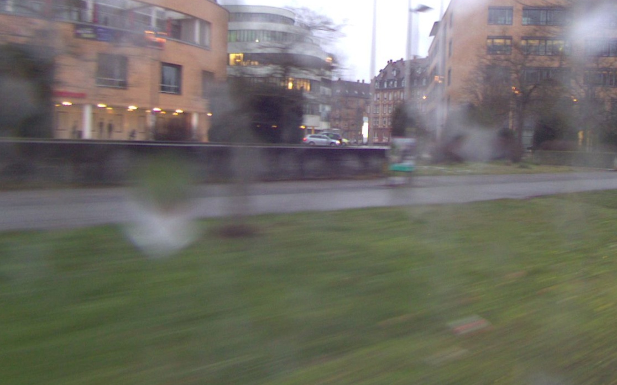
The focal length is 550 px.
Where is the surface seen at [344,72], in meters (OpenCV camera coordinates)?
(1.30, -4.14, 19.30)

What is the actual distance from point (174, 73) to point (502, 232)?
47.7m

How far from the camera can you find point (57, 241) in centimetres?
580

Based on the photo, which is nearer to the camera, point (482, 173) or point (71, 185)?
point (71, 185)

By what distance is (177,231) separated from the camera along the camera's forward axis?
6445mm

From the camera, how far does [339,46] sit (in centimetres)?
2159

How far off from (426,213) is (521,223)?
1491mm

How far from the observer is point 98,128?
44.1 metres

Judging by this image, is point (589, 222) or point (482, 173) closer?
point (589, 222)

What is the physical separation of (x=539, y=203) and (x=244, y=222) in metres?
6.93

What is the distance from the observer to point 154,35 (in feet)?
66.9

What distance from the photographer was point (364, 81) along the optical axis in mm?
22930

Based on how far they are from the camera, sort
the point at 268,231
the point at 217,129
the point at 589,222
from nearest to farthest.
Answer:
the point at 268,231
the point at 589,222
the point at 217,129

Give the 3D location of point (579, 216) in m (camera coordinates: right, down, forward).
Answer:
(4.88, 0.42, 9.66)

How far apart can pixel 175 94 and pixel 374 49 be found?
923 inches

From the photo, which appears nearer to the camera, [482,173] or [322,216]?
[322,216]

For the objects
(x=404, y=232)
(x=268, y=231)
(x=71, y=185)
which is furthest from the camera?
(x=71, y=185)

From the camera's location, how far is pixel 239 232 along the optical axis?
248 inches

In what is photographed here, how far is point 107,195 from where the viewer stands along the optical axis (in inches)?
390

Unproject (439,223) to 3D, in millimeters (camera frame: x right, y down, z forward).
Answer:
(1961, 446, 8126)

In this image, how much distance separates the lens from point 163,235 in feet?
20.2

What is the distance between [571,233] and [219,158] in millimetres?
8211

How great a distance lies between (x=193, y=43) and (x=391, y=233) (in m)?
43.1
